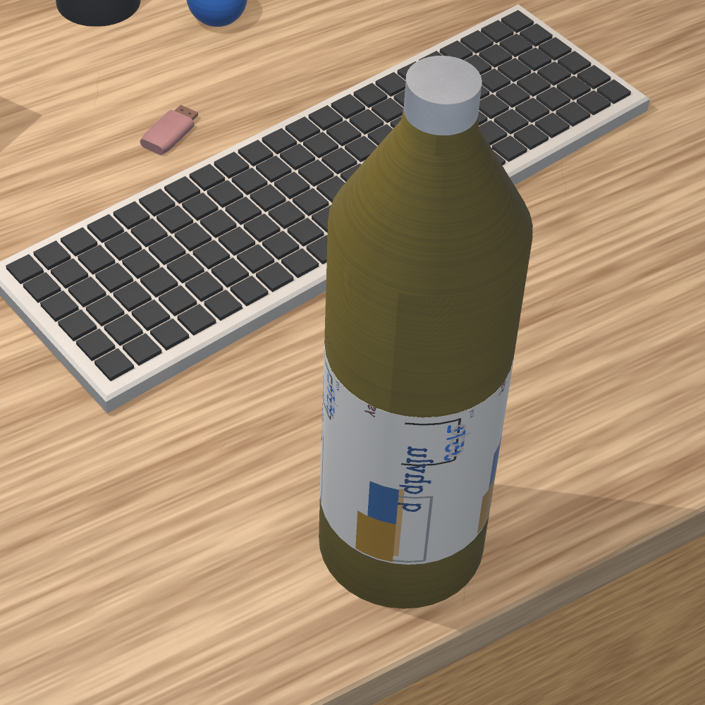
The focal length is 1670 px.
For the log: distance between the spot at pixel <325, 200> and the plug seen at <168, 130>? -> 12.6 cm.
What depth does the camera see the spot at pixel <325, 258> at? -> 100.5 cm.
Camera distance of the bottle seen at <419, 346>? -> 71.1 cm.
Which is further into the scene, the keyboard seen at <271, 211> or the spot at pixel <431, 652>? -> The keyboard seen at <271, 211>.
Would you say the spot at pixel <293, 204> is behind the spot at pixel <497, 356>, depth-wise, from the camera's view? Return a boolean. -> True
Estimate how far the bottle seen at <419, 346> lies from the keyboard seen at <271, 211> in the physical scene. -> 33.9 cm.
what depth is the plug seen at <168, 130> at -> 109.1 cm.
